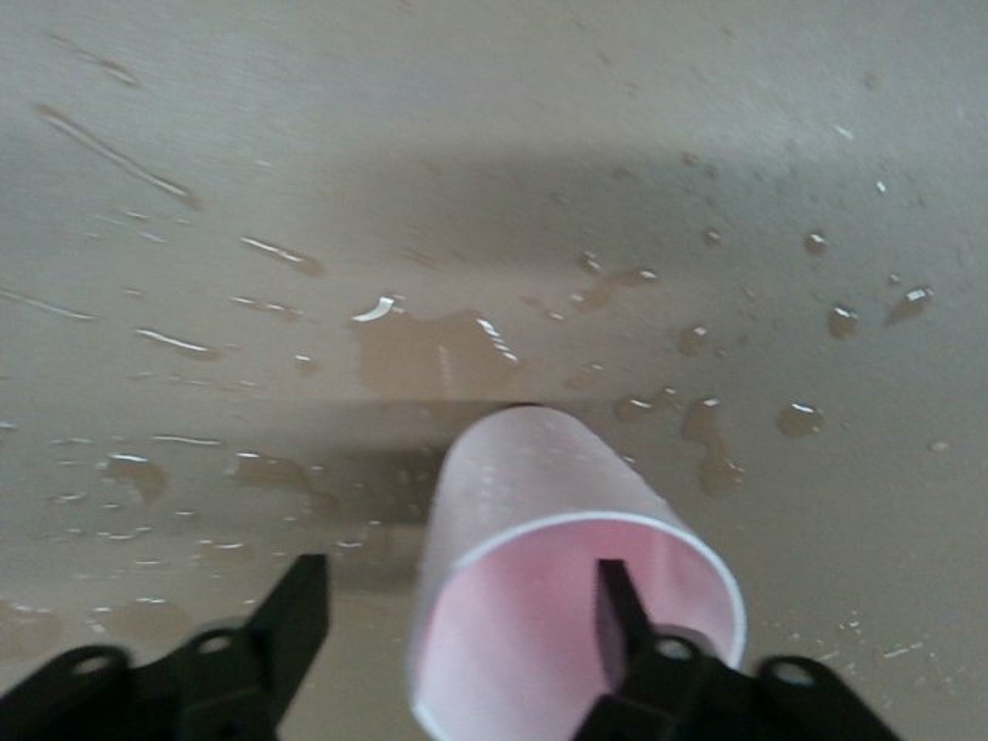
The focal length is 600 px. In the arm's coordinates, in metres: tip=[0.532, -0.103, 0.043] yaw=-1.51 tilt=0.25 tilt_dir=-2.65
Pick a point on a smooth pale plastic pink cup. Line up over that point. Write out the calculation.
Smooth pale plastic pink cup: pixel (536, 500)
Going straight down, the gripper lands at: (453, 504)
Offset right in the picture ≈ 0.018 m
Offset up in the picture ≈ 0.044 m
Picture right, in the arm's axes = (cos(yaw), sin(yaw)) = (cos(-1.51), sin(-1.51)) = (0.061, -0.998)
Picture up, in the arm's axes = (-sin(yaw), cos(yaw)) = (0.998, 0.061)
Move = offset right × picture right + offset up × picture up = 0.018 × (0.061, -0.998) + 0.044 × (0.998, 0.061) = (0.045, -0.015) m
Target = tip + move = (0.532, -0.103) + (0.045, -0.015) = (0.577, -0.118) m
Distance to move = √(0.045² + (-0.015)²) = 0.047 m
Lined up before moving (within 0.02 m)? 0.047 ≥ 0.02, so no
